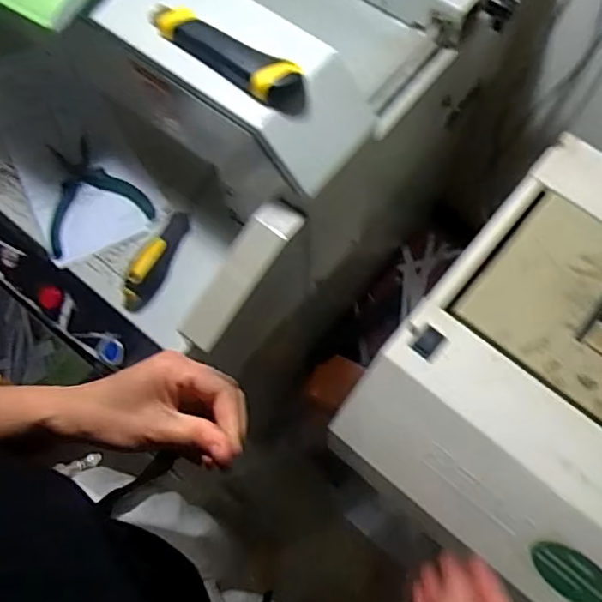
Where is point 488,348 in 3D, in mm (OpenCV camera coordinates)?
(183, 47, 577)

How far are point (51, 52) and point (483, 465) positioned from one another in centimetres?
68.0

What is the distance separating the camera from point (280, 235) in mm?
515

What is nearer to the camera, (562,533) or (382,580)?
(562,533)

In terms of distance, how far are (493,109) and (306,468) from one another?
0.848 metres

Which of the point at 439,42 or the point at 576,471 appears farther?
the point at 439,42

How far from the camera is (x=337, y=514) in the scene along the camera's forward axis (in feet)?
4.365

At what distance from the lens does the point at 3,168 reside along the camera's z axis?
2.278 feet

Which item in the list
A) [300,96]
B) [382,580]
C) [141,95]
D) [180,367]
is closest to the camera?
[180,367]

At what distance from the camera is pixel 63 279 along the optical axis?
2.326 feet

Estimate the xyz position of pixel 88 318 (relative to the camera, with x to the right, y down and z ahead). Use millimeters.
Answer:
(-242, 20, 672)

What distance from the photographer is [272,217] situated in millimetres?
527

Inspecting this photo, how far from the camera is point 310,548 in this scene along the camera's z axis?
133.4 cm

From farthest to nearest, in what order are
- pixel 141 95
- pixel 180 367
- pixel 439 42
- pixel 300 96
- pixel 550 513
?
pixel 439 42 → pixel 141 95 → pixel 550 513 → pixel 300 96 → pixel 180 367

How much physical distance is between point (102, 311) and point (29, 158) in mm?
203

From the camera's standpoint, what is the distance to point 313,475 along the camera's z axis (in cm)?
134.6

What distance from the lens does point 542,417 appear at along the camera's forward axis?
55.5 centimetres

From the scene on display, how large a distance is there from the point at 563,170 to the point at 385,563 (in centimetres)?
99.3

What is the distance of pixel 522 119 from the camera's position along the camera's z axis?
104.2 cm

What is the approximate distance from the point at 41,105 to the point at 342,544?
1.079 metres

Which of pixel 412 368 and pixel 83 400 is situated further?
pixel 412 368

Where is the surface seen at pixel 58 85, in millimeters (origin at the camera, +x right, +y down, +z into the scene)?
(-293, -261, 715)

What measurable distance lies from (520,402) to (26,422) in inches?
16.73
